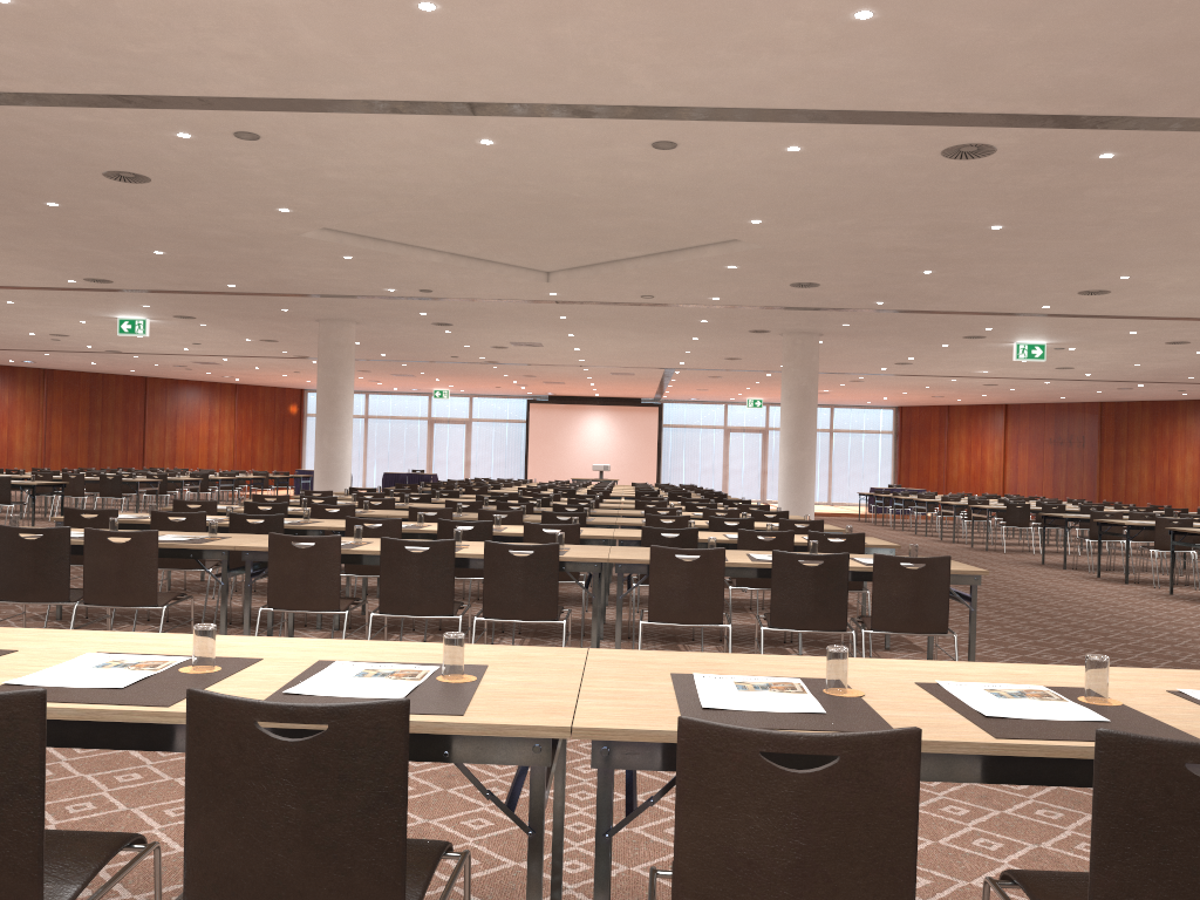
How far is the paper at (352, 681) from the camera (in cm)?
259.8
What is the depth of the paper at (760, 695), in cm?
258.3
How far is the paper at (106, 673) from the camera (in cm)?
261.2
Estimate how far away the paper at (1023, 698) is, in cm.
258.7
